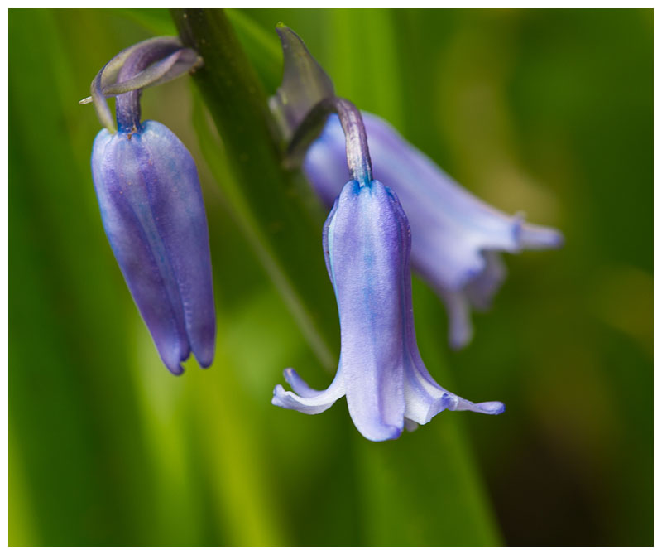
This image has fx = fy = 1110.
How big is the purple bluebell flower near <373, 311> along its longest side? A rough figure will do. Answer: 20 mm.
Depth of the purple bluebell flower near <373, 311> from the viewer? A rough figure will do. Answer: Roughly 64 mm from the viewpoint.
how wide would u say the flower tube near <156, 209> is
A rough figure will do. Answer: 6 mm or so.
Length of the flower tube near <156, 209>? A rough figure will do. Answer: I'd put the flower tube near <156, 209> at 19 mm.
